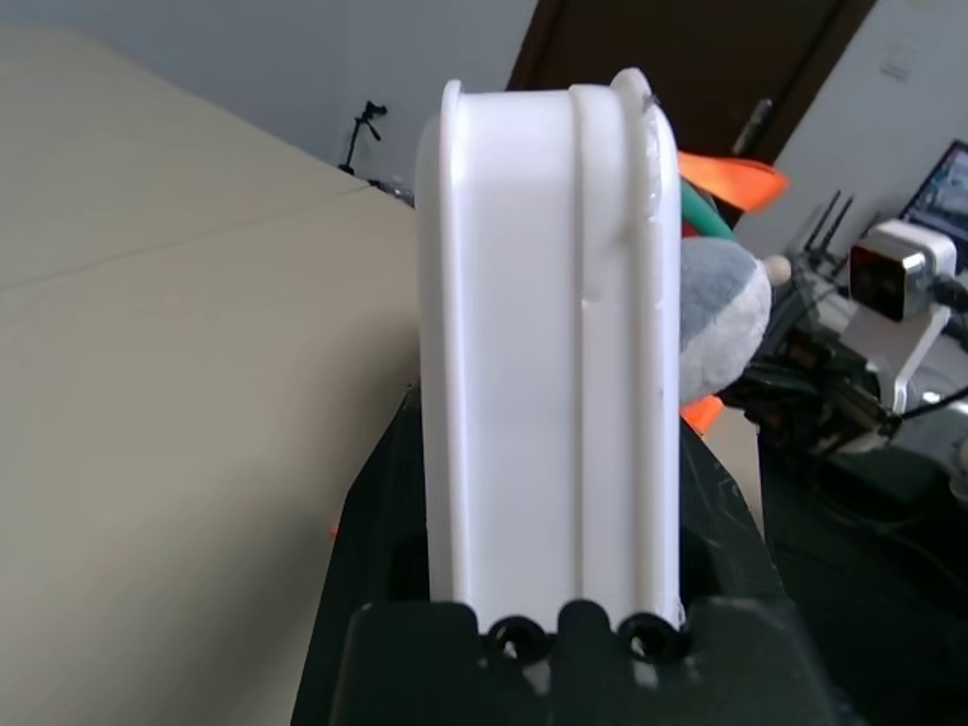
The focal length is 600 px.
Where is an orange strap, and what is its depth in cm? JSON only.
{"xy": [747, 185], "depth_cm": 30.1}
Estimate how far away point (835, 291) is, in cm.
172.8
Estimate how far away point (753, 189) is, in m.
0.301
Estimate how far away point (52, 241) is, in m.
0.470
